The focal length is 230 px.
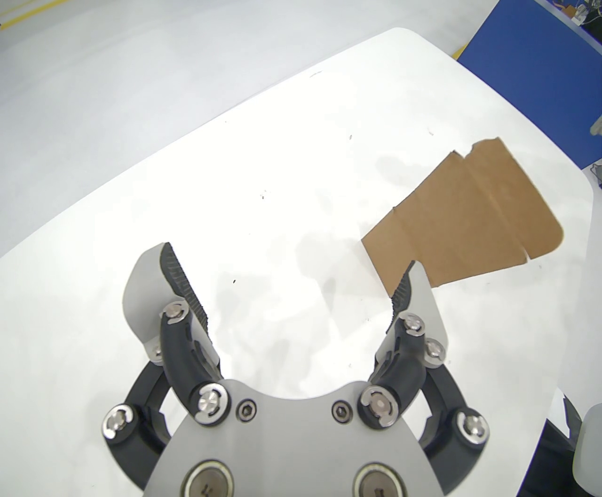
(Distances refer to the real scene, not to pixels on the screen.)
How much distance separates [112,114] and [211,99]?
51.9 cm

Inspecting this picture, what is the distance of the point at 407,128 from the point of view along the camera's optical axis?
1.227 feet

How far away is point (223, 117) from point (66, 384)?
0.35m

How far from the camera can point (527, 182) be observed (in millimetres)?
121

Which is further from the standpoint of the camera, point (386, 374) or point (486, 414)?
point (486, 414)

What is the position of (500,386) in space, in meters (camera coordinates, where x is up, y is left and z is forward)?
(-0.161, -0.254, 0.253)

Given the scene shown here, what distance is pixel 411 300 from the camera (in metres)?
0.10

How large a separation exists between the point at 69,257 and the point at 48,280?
29 mm

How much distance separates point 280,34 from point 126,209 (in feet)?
6.56

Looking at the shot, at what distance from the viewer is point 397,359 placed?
0.07 metres

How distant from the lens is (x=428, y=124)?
0.39 meters

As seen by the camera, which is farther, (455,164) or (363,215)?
(363,215)

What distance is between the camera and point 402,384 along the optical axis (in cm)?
6.5

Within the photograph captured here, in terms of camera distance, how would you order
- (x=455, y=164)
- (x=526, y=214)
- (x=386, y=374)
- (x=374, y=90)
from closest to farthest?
(x=386, y=374), (x=526, y=214), (x=455, y=164), (x=374, y=90)

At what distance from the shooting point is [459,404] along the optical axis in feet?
0.23

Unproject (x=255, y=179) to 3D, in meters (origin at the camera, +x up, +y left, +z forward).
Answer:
(0.097, 0.048, 0.291)

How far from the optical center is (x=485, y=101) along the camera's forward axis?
0.45m

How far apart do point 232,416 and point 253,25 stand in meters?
2.25

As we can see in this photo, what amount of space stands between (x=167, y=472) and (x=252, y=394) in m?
0.03

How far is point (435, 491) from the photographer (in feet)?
0.15

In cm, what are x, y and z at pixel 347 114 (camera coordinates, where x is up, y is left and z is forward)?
(22.9, -9.0, 36.1)

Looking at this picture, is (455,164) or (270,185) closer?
(455,164)

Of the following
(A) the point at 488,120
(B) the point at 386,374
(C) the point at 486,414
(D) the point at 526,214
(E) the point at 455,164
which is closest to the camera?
(B) the point at 386,374
